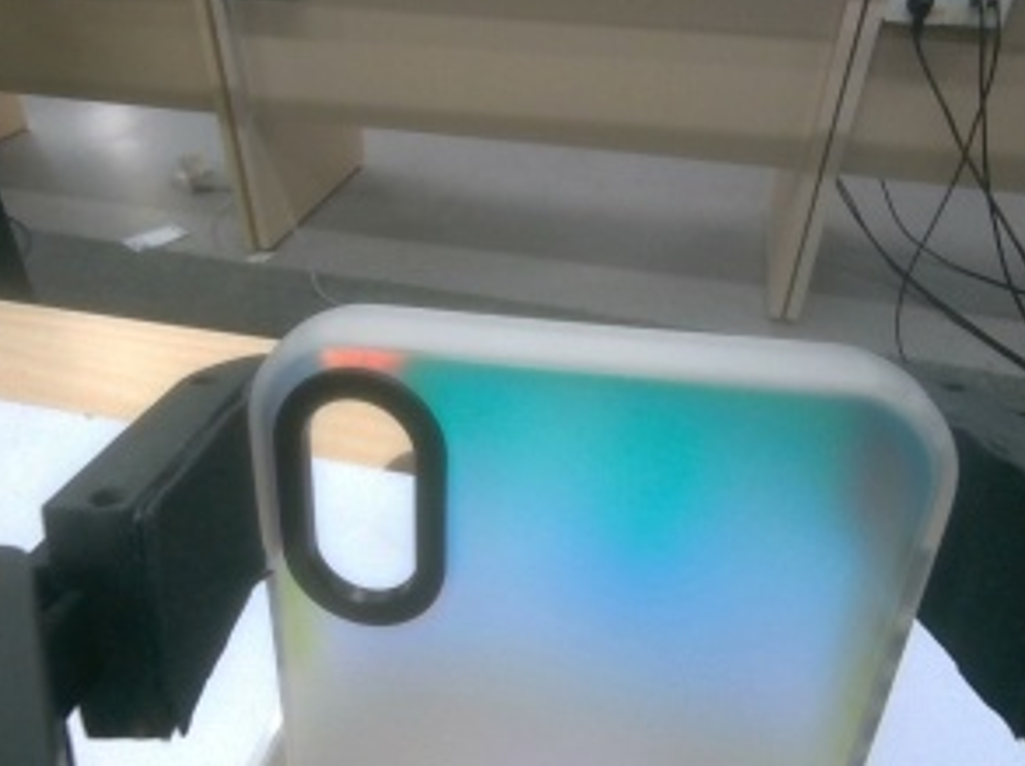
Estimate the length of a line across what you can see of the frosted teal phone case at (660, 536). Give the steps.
Physical size ≈ 7.0 cm
Edge pixels: (264, 536), (939, 536)
Size in the image = 939 - 264 = 675 px
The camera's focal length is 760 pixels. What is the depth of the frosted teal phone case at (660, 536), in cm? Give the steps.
Distance from the camera = focal length × physical size / size in the image = 760 × 7.0 / 675 = 7.9 cm
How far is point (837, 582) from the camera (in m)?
0.079
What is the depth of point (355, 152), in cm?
216.3
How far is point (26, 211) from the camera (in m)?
1.983
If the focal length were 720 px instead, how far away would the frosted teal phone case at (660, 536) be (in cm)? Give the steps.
Distance from the camera = focal length × physical size / size in the image = 720 × 7.0 / 675 = 7.5 cm
